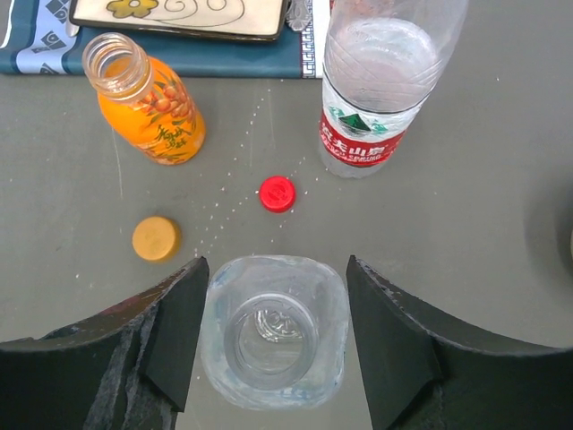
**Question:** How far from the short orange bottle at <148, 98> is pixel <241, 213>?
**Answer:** about 4.7 in

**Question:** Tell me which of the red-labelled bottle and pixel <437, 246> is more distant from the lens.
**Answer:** pixel <437, 246>

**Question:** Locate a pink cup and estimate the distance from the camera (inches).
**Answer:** The camera can't see the pink cup from here.

